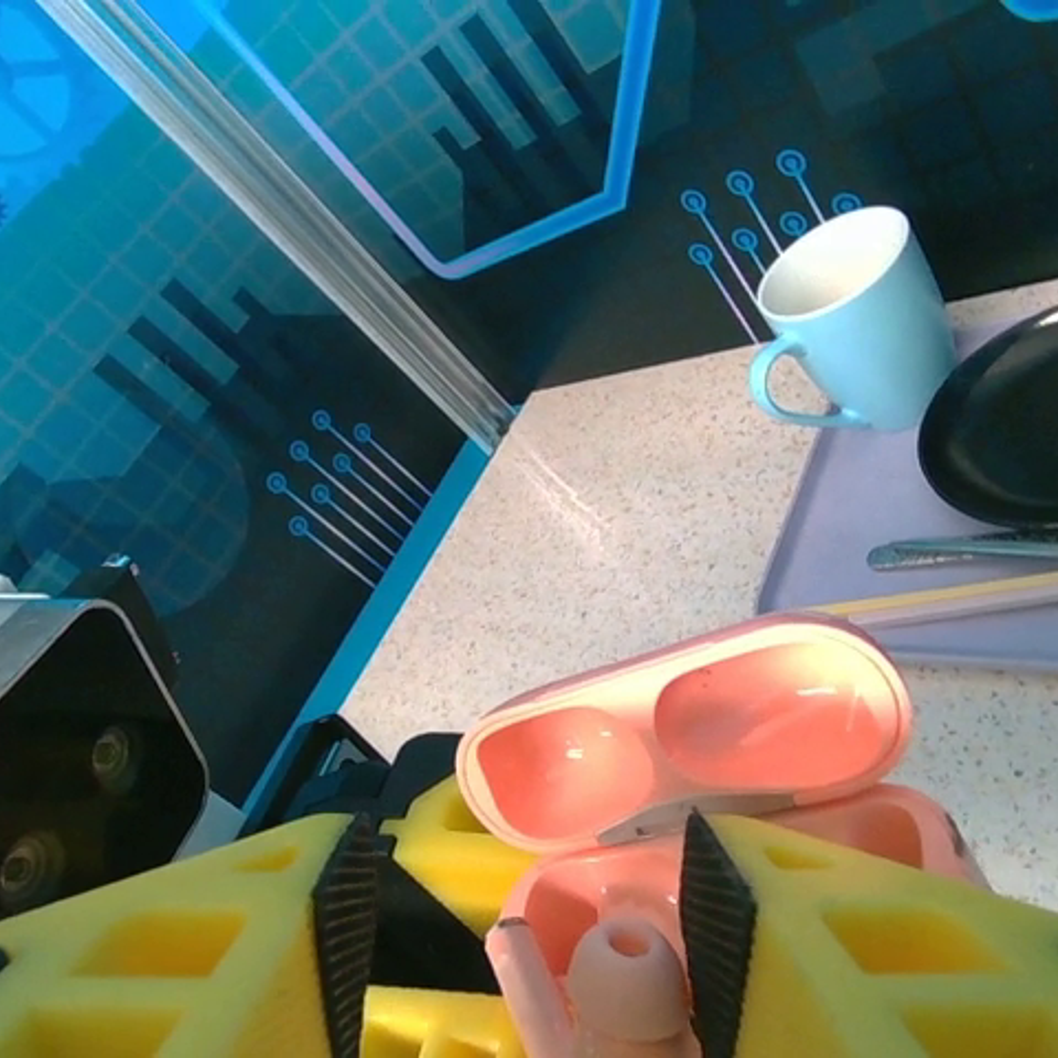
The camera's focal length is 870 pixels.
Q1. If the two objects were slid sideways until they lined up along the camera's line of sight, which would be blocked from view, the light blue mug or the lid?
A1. the light blue mug

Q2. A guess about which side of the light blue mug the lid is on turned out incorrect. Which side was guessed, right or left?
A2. right

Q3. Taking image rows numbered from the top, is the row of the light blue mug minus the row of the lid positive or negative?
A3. negative

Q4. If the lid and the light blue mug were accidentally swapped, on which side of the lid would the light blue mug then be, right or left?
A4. left

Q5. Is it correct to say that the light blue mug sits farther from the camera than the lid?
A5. yes

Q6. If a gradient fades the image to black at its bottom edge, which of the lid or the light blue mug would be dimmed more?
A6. the lid

